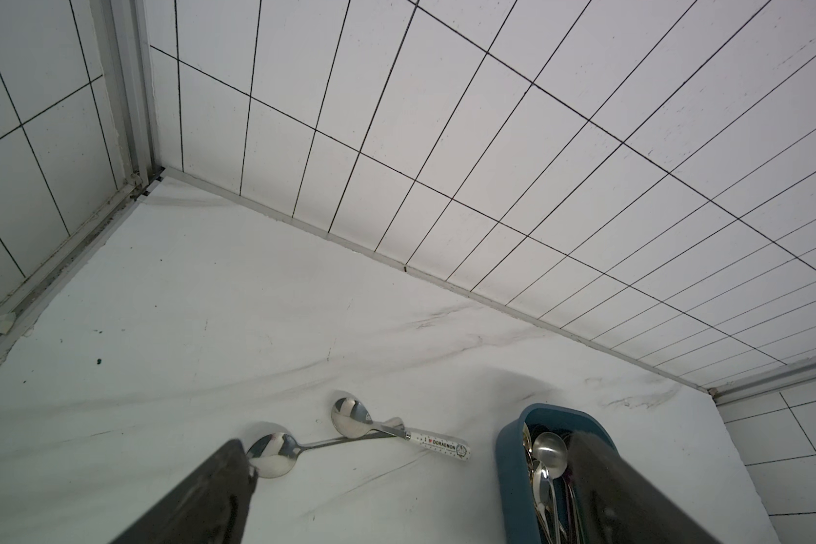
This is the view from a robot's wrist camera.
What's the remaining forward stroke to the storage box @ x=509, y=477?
Roughly 17.0 cm ahead of the tips.
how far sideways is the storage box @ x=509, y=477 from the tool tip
Maybe 12.1 cm to the right.
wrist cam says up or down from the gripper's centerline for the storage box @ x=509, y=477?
The answer is down.
